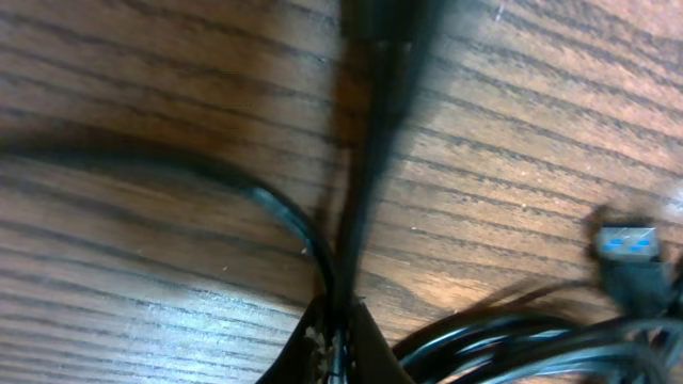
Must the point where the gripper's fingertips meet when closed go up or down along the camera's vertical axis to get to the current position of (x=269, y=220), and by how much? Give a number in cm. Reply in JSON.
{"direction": "up", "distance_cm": 2.7}

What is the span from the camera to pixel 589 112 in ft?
0.29

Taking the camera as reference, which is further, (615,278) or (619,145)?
(615,278)

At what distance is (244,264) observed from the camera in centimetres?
8.4

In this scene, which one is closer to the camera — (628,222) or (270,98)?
(270,98)

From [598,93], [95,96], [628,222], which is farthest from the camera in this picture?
[628,222]

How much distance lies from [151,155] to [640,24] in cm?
11.3

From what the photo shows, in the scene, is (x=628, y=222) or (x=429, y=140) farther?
(x=628, y=222)

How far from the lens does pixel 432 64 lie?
74 millimetres

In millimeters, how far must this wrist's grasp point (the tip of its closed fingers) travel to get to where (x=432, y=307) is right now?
30

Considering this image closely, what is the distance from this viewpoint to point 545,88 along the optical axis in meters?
0.08

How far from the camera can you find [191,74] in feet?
0.21

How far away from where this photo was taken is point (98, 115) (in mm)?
64

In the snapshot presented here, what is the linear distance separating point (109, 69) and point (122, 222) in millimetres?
31

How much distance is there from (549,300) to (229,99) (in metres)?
0.12

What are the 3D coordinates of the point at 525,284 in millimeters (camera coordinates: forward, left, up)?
(109, -58, -29)

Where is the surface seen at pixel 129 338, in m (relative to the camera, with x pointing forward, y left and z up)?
(0.086, 0.053, -0.037)

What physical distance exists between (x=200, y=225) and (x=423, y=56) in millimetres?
61

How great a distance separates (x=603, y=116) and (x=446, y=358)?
3.30 inches

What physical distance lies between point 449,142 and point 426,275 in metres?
0.04

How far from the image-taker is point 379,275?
9.5 centimetres

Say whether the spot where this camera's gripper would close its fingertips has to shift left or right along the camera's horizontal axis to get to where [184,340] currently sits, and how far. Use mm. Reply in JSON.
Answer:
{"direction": "left", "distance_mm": 40}

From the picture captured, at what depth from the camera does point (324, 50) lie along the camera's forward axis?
6.8 centimetres

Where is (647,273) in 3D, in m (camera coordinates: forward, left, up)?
(0.116, -0.103, -0.027)

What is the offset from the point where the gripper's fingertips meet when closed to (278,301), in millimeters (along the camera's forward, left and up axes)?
(-4, 16, 5)

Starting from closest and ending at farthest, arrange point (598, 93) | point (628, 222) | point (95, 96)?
point (95, 96), point (598, 93), point (628, 222)

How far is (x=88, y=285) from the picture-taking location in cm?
7.8
